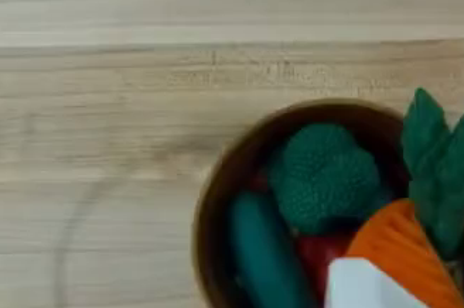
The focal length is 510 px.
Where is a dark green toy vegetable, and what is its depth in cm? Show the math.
Position in the image: (330, 191)
Endpoints: (277, 202), (371, 155)
Size in the image = sqrt((371 - 277)**2 + (202 - 155)**2) = 105 px
True size ~ 5.8 cm
Depth = focal length * true size / size in the image = 510 * 5.8 / 105 = 28.2 cm
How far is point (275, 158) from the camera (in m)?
0.30
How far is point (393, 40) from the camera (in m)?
0.34
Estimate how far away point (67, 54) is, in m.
0.34
